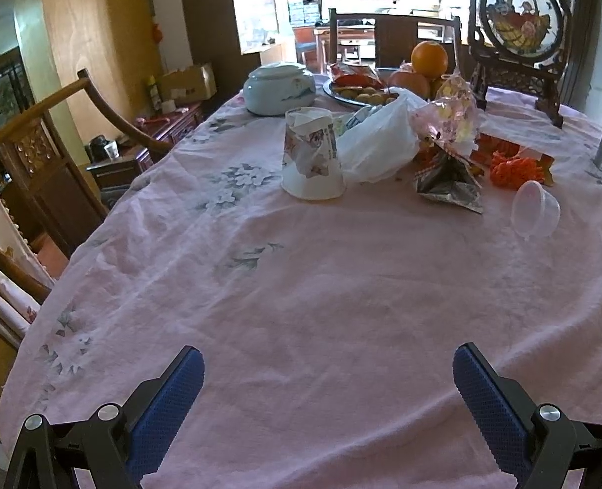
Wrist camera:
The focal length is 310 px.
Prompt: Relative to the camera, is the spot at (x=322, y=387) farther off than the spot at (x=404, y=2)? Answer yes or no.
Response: No.

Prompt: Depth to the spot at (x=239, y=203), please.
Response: 0.326 m.

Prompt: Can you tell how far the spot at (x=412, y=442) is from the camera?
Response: 0.138 m.

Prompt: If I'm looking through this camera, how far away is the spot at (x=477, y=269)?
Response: 0.224 m.

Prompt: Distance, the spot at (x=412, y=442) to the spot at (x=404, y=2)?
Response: 5.320 m.

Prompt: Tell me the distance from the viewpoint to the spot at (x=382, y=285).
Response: 0.225 m.

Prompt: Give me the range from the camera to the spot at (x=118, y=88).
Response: 1.665 m.

